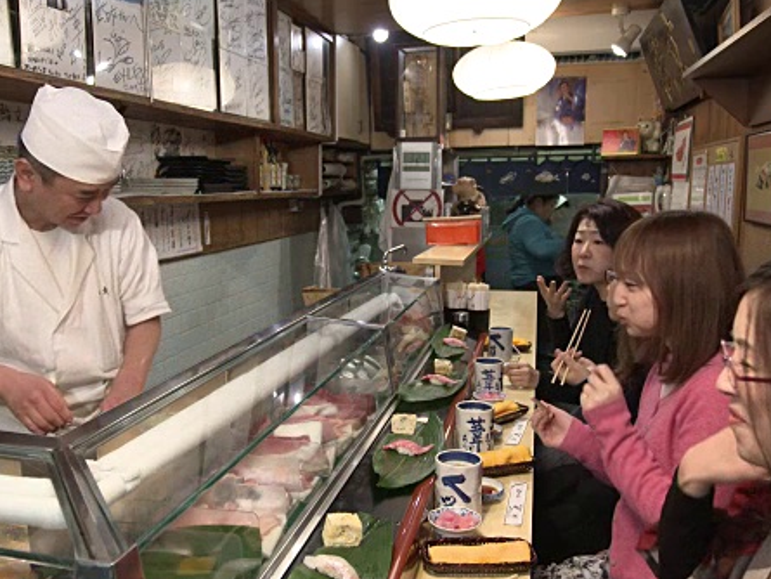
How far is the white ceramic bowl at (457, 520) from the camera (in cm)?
163.9
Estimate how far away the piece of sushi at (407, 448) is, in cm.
194.3
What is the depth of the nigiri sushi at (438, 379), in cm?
255.3
